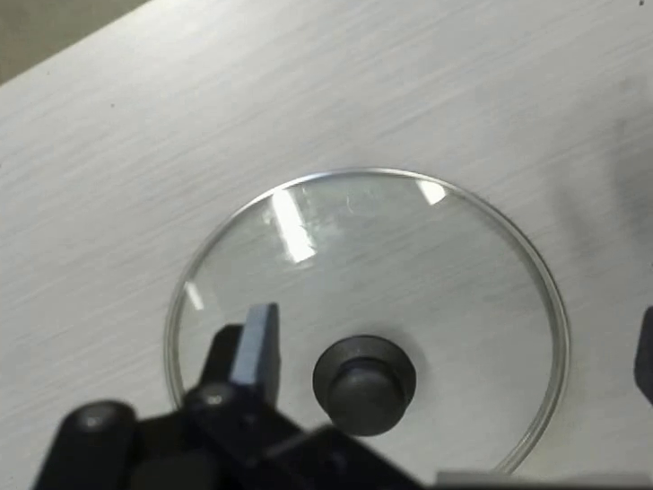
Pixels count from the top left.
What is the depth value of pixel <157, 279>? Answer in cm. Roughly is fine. Approx. 41 centimetres
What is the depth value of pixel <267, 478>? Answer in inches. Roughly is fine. Approx. 4 inches
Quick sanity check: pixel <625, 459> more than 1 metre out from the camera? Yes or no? No
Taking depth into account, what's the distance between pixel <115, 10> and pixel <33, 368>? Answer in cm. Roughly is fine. Approx. 107 centimetres
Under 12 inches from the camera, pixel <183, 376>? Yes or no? No
